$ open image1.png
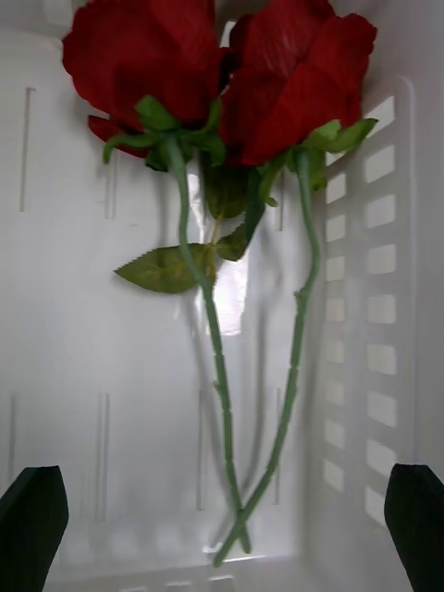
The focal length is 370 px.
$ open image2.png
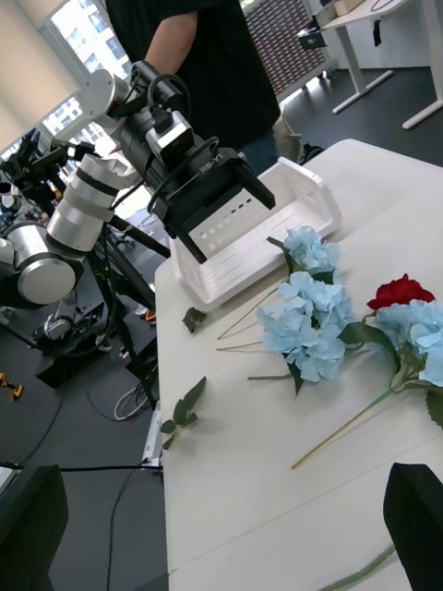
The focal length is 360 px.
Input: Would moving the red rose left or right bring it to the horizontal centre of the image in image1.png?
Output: Right.
